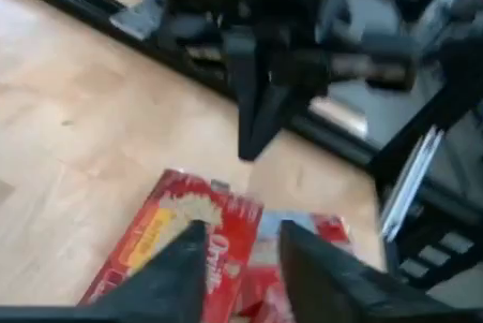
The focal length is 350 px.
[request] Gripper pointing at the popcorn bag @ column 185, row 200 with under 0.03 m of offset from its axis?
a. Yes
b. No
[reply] b. No
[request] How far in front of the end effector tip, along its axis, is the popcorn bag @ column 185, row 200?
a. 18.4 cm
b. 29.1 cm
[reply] a. 18.4 cm
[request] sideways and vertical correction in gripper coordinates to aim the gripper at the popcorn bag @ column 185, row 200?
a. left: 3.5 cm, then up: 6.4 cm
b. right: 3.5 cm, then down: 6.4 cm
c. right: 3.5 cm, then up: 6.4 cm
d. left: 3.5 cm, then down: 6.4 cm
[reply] d. left: 3.5 cm, then down: 6.4 cm
